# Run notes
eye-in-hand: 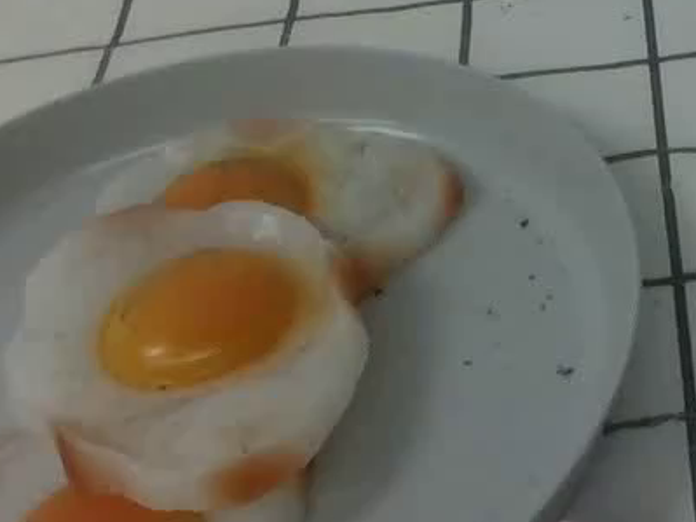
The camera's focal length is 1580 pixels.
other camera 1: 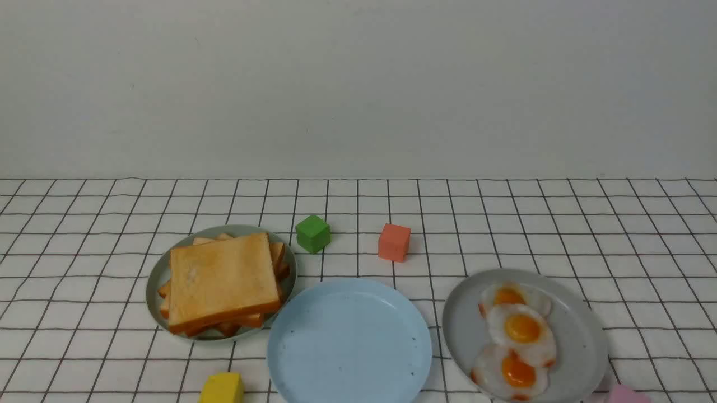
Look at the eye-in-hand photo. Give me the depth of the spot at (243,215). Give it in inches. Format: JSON {"result_in": 14.0}
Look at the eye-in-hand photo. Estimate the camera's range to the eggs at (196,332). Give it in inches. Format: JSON {"result_in": 12.8}
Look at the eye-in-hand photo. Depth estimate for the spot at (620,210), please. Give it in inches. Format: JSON {"result_in": 13.0}
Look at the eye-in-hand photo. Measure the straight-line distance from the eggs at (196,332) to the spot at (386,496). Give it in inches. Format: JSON {"result_in": 2.0}
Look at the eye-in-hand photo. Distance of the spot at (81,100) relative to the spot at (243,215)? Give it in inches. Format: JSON {"result_in": 2.7}
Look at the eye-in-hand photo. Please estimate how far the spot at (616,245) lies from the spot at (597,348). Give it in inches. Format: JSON {"result_in": 0.9}
